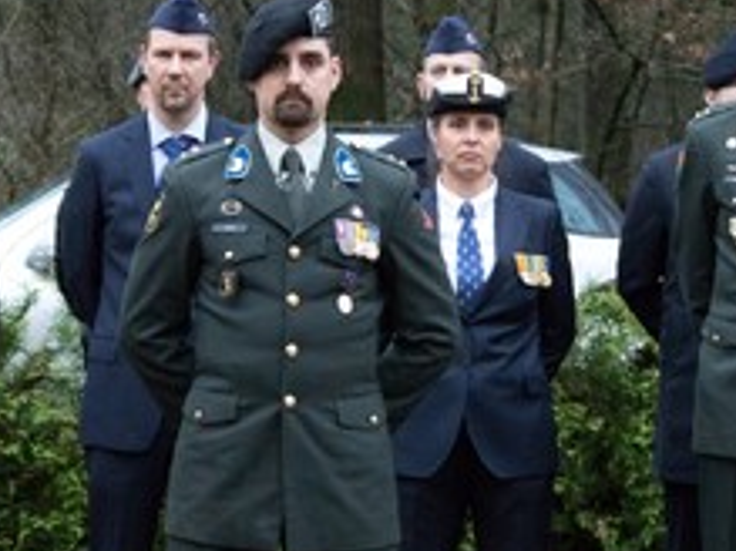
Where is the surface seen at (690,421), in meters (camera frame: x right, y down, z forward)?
(1.01, 0.46, 9.34)

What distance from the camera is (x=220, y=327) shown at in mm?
6786

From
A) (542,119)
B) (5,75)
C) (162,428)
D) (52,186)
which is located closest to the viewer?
(162,428)

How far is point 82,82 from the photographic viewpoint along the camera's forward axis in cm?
2206

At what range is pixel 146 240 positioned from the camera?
22.7 feet

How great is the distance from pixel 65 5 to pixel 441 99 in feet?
46.7

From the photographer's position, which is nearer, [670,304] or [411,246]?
[411,246]

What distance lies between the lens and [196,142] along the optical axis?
8692mm

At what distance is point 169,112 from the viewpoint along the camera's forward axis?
8.67 m

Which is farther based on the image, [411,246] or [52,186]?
[52,186]

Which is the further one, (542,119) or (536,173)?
(542,119)

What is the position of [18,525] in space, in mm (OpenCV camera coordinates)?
(-1338, 958, 11332)

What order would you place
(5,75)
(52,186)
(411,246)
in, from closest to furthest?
(411,246) < (52,186) < (5,75)

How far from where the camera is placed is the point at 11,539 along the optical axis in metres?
11.4

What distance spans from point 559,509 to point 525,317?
2685 mm

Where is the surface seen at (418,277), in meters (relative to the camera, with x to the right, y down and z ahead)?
(0.12, 0.00, 6.94)

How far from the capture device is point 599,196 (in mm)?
15575

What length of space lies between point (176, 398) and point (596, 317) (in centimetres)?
455

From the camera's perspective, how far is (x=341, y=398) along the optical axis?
6.77 meters

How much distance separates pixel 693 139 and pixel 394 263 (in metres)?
1.94

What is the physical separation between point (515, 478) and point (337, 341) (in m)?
1.99

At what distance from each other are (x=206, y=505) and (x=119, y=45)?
16182 millimetres

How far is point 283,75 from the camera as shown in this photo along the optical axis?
6.84 m
